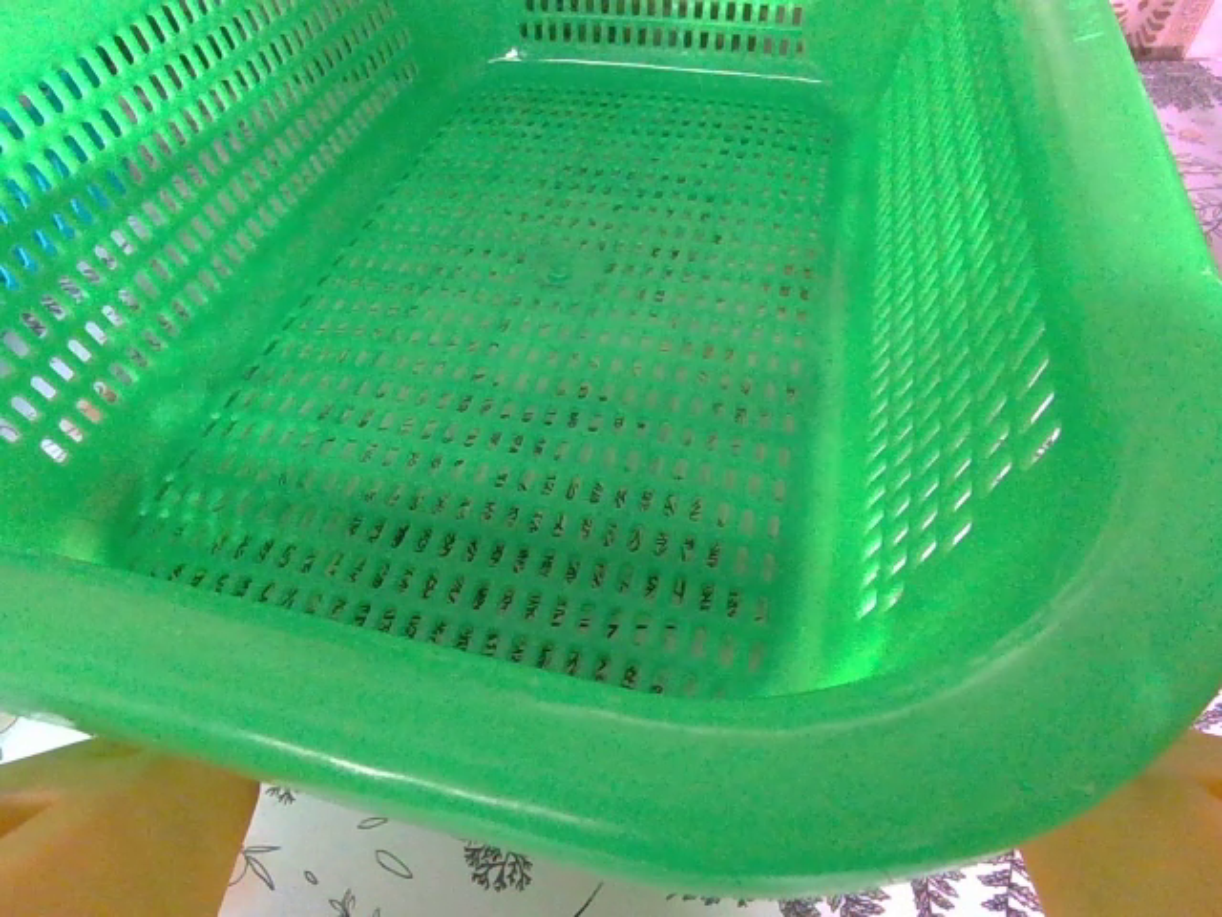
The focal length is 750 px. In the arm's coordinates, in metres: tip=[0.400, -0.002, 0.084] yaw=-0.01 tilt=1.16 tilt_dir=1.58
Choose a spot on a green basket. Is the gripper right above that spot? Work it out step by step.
Green basket: at (573, 705)
Spot straight below the gripper: (625, 742)
Error right in the image ≈ -0.004 m
Error up in the image ≈ -0.006 m (measured in the arm's xy plane; from this camera angle, the point appears above the landing spot)
Image right, in the arm's axes = (cos(yaw), sin(yaw)) = (cos(-0.01), sin(-0.01)) = (1.000, -0.010)
Image up, in the arm's axes = (-sin(yaw), cos(yaw)) = (0.010, 1.000)
Move = error right × image right + error up × image up = -0.004 × (1.000, -0.010) + (-0.006) × (0.010, 1.000) = (-0.004, -0.006) m
Target = tip + move = (0.400, -0.002) + (-0.004, -0.006) = (0.396, -0.008) m
Length of the move = √((-0.004)² + (-0.006)²) = 0.007 m
Lined up (within 0.02 m)? 0.007 < 0.02, so yes
